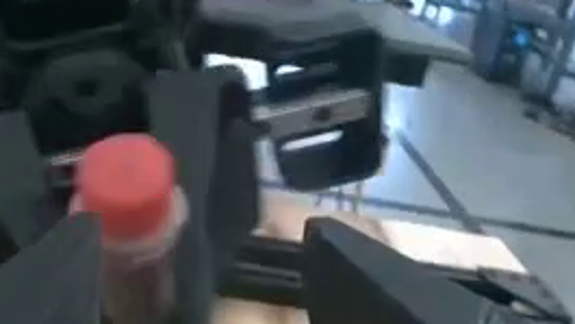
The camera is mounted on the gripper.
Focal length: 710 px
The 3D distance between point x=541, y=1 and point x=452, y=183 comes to 215 cm.
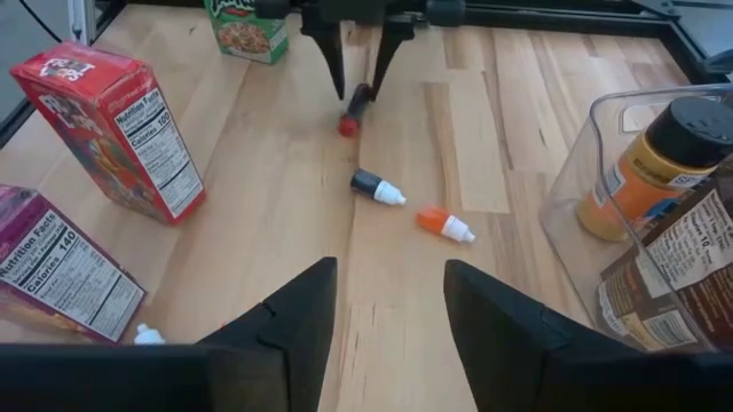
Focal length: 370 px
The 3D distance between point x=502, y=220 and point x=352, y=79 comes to 23 cm.
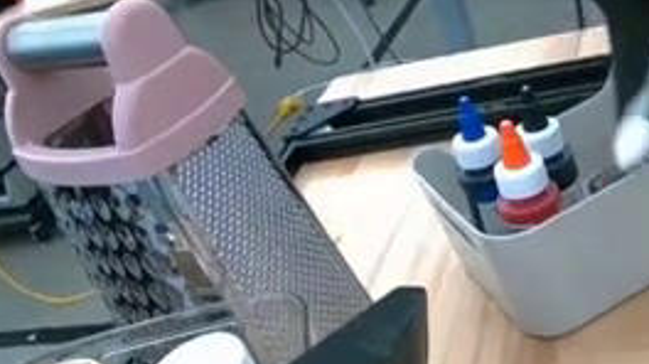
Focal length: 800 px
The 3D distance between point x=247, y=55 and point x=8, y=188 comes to 106 cm.
